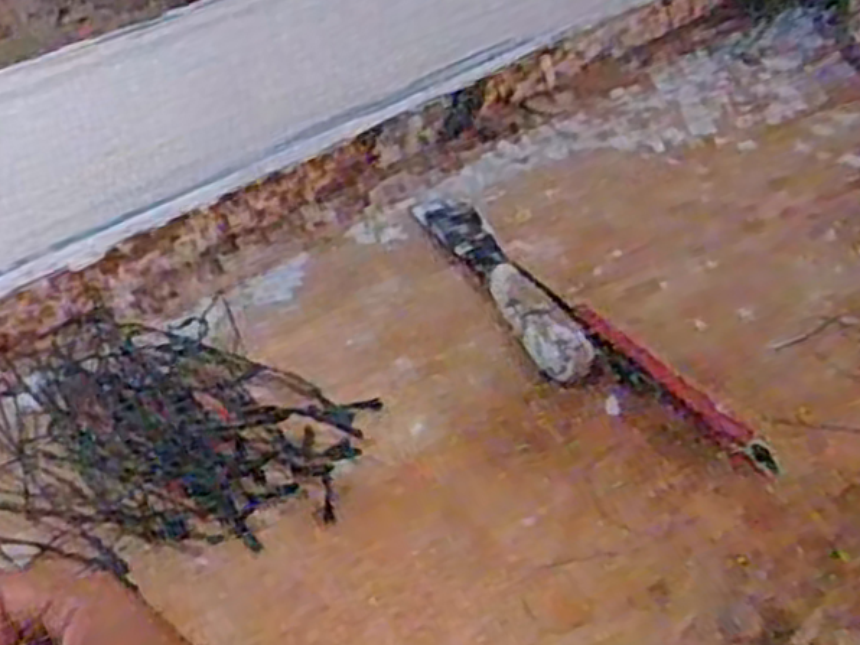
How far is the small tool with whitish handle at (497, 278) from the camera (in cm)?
63.6
